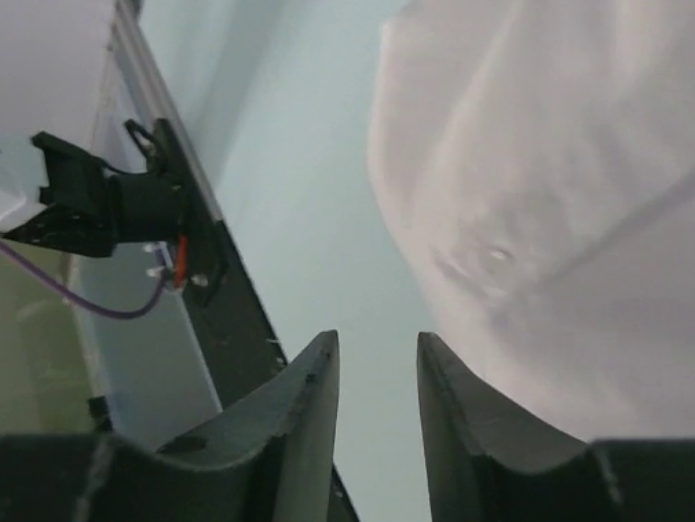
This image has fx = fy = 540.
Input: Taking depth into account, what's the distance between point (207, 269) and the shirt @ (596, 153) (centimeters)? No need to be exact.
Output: 38 centimeters
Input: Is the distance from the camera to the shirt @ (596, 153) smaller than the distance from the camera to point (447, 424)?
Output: no
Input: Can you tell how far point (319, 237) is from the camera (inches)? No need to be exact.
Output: 14 inches
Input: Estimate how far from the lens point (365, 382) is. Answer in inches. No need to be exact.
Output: 13 inches
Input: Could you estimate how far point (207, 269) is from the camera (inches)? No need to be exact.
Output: 20 inches
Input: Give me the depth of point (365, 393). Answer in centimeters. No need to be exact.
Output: 34 centimeters
